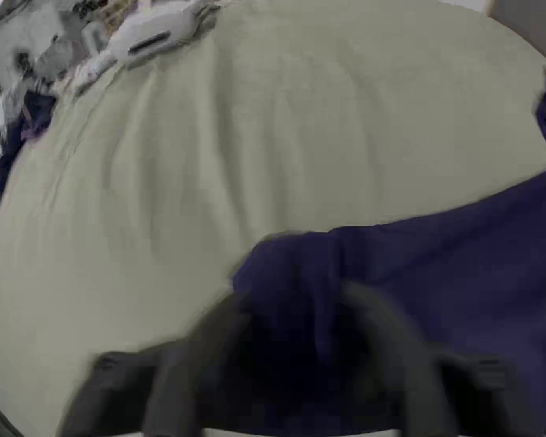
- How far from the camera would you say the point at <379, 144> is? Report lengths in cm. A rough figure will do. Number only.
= 15
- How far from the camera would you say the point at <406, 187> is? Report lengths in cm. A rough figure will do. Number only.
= 13
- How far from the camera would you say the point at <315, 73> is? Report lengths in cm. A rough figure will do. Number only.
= 20
